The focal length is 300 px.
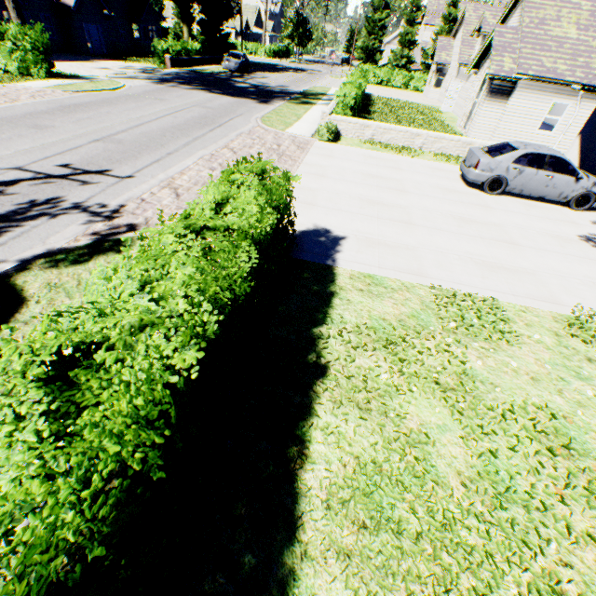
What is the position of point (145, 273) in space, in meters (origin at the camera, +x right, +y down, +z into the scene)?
(-1.44, -0.23, 2.83)

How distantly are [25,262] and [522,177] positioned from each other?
45.9ft

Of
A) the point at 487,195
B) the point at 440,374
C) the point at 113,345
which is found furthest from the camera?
the point at 487,195

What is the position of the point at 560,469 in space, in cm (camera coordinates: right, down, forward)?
(315, 207, 358)

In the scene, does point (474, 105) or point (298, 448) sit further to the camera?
point (474, 105)

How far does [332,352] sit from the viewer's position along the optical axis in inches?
179

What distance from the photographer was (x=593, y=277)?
283 inches

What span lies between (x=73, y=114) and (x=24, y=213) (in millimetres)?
9276

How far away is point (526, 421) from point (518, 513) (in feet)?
4.24

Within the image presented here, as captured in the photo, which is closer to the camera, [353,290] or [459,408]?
[459,408]

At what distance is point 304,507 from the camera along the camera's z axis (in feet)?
9.83

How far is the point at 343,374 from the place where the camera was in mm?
4227

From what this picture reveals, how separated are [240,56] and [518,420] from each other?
1537 inches

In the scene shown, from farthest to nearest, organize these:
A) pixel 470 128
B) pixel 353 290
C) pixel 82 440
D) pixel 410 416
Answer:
pixel 470 128 > pixel 353 290 > pixel 410 416 > pixel 82 440

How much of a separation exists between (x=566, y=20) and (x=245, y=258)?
25.2 meters

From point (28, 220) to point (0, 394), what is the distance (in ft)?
21.1

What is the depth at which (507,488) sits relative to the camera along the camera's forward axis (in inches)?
130

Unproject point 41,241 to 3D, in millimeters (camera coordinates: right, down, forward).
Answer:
(-4923, -1081, 5719)

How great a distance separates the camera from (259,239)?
3912mm

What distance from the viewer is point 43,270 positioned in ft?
16.4

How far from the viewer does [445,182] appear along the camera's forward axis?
11492 millimetres

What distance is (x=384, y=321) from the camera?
5.18 meters

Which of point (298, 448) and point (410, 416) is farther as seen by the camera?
point (410, 416)
